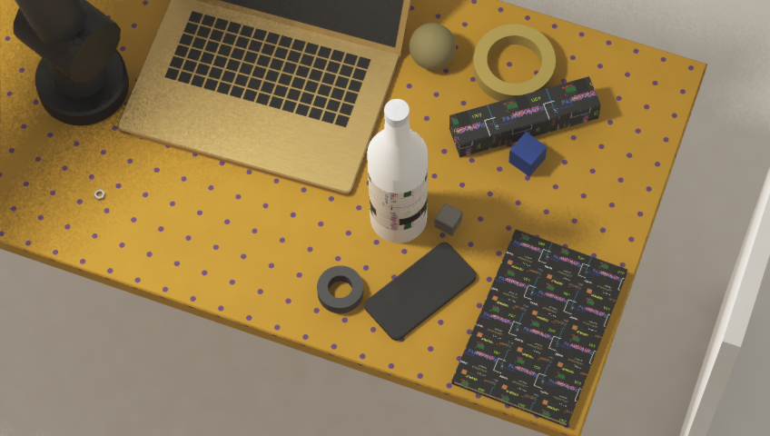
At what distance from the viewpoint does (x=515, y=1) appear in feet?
12.106

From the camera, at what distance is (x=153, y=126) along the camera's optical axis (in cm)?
274.9

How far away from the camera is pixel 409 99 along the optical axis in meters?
2.776

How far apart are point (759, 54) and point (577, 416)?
1.269 metres

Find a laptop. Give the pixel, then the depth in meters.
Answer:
[271, 84], 2.774 meters

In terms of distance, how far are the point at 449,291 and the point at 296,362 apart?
798mm

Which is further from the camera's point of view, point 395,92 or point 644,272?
point 644,272

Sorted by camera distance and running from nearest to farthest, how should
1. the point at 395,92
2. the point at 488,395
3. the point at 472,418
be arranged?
the point at 488,395
the point at 395,92
the point at 472,418

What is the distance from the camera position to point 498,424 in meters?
3.340

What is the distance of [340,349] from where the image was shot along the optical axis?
2.619m

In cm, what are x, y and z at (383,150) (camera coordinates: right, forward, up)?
(-0.2, 249.2, 8.4)

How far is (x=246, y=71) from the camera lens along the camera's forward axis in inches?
109.58

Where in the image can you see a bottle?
(398, 177)

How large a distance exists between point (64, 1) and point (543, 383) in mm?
775

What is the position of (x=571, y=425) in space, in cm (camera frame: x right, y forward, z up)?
(23.8, 256.9, -26.4)

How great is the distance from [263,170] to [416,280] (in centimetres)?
26.1

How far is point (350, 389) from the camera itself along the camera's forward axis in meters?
3.370

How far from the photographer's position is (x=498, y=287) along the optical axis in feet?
8.659
